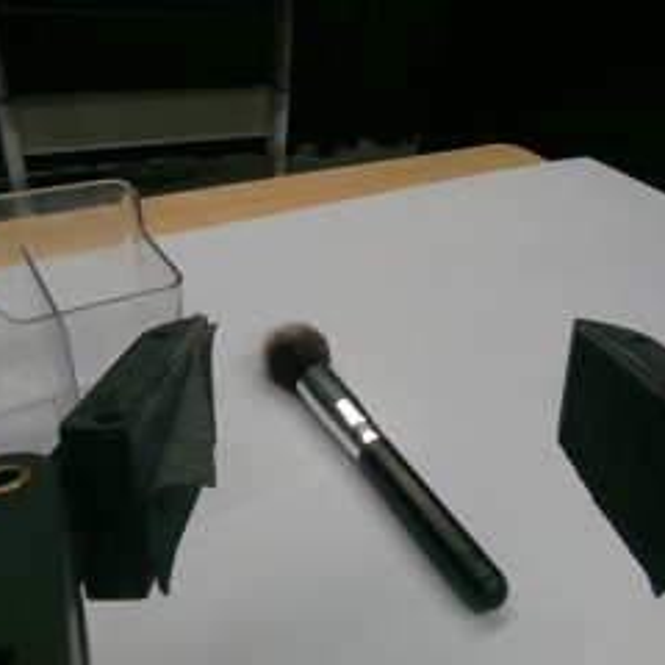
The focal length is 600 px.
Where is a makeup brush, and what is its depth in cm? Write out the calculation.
Location: (303, 375)
Endpoints: (275, 331), (504, 598)
Apparent size = √((504 − 275)² + (598 − 331)²) = 352 px
Real size ≈ 15.5 cm
Depth = focal length × real size ÷ apparent size = 600 × 15.5 ÷ 352 = 26.4 cm
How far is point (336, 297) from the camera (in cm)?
37.4
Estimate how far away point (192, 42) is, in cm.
164.5
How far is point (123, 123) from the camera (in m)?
1.652
